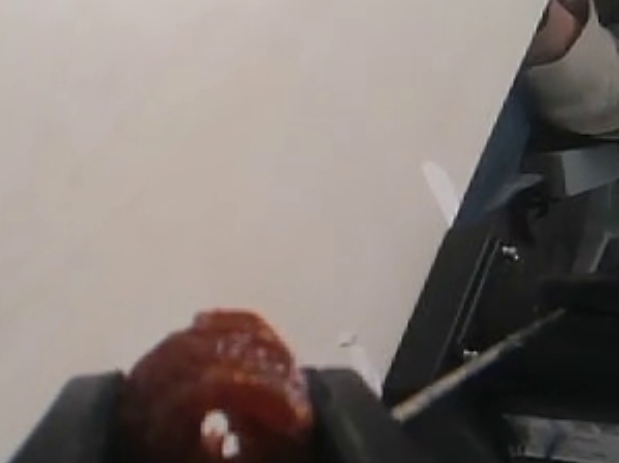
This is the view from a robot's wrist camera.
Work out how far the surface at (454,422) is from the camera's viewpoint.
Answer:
That's 512 millimetres.
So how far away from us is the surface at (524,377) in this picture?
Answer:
Maybe 517 millimetres.
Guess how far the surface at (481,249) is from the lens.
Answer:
It's about 544 millimetres away.
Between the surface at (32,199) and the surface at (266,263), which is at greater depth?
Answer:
The surface at (266,263) is the more distant one.
